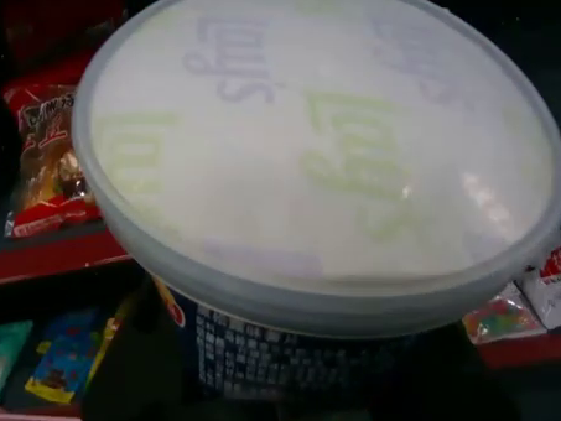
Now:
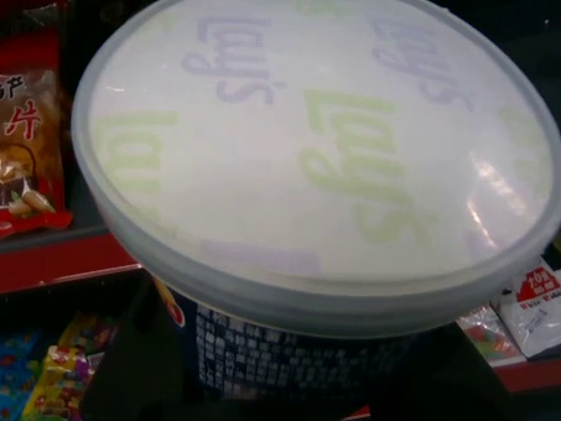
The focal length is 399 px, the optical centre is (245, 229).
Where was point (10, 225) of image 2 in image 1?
[84, 213]
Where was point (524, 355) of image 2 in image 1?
[545, 328]
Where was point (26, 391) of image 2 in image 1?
[90, 357]
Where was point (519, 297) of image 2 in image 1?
[542, 273]
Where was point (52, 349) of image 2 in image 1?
[110, 321]
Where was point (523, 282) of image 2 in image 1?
[547, 260]
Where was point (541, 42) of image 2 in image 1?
out of view
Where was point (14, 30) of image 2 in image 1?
[78, 45]
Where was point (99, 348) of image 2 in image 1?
hidden
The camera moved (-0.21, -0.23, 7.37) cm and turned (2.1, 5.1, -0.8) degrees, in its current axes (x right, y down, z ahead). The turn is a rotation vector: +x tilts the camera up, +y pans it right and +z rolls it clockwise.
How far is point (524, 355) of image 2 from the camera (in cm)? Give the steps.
Same point in image 1: (545, 328)
Lens distortion: small
Corrected for the turn = (545, 328) rotated by (-2.1, -5.1, 0.8) degrees = (494, 341)
Disparity in x = 494 - 524 = -30 px
Pixels from centre = 494 - 245 = 249 px
Depth = (focal length * move right - pixels from centre * move ahead) / disparity = (399 * (-0.21) - 249 * 7.37) / (-30) = (-83.79 - 1835.13) / (-30) = -1918.92 / (-30) = 64.0 cm
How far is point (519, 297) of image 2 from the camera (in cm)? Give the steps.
Same point in image 1: (542, 273)
Lens distortion: small
Corrected for the turn = (542, 273) rotated by (-2.1, -5.1, 0.8) degrees = (491, 289)
Disparity in x = 491 - 519 = -28 px
Pixels from centre = 491 - 245 = 246 px
Depth = (focal length * move right - pixels from centre * move ahead) / disparity = (399 * (-0.21) - 246 * 7.37) / (-28) = (-83.79 - 1813.02) / (-28) = -1896.81 / (-28) = 67.7 cm
